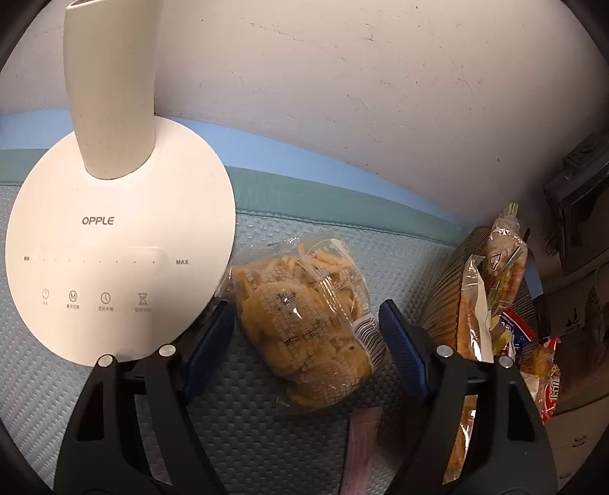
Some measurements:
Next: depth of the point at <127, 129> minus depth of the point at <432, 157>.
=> about -12.5cm
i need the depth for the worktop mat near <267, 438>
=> about 9.6cm
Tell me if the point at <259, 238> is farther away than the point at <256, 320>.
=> yes
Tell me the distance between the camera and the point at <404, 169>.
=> about 23.7cm
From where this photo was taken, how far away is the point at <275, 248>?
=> about 14.8cm
